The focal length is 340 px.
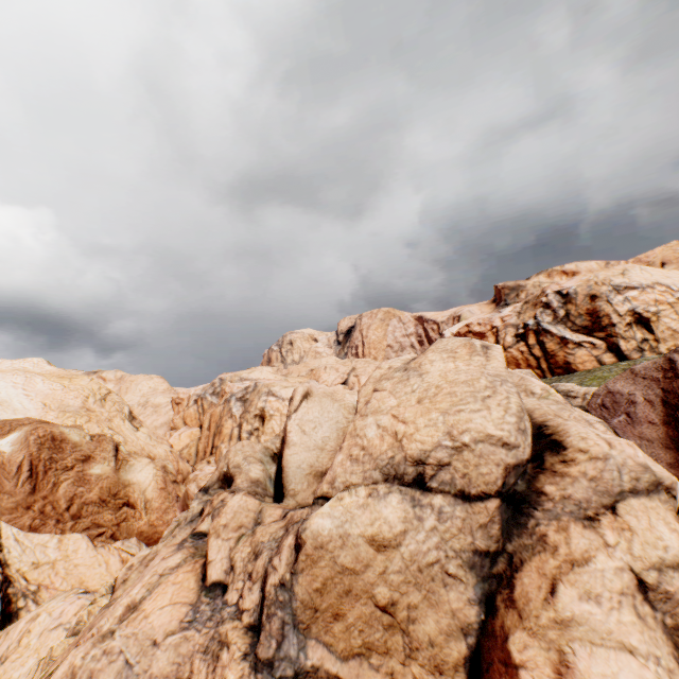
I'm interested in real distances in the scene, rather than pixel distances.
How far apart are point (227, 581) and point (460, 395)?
14.8 feet

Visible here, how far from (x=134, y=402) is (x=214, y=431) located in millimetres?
33150

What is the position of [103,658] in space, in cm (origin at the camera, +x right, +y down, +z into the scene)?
(-304, 411, 438)

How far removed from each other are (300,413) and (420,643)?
183 inches

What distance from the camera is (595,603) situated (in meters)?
2.75

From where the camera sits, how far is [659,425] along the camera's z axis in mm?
5102

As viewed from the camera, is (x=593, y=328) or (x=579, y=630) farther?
(x=593, y=328)

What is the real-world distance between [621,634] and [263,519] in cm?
485

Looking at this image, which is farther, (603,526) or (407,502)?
(407,502)

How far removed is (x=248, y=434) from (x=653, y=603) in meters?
49.9

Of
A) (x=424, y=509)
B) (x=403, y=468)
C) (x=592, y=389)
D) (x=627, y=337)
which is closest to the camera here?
(x=424, y=509)

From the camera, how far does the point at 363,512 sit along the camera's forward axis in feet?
13.2

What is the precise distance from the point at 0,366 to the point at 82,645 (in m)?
46.2

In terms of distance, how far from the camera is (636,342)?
151ft

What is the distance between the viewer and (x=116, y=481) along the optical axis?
93.3 feet

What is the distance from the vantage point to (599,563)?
9.51 feet

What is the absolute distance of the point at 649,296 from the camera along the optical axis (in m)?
46.6

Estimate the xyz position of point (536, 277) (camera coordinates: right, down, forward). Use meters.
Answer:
(43.95, -13.86, 75.81)

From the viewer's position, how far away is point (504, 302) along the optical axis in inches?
3024

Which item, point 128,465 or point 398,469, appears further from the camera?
point 128,465

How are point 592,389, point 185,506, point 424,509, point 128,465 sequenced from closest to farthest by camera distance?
point 424,509 < point 592,389 < point 185,506 < point 128,465

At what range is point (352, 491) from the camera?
14.0ft

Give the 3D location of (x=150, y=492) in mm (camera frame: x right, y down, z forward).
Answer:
(-16996, 13759, 30469)
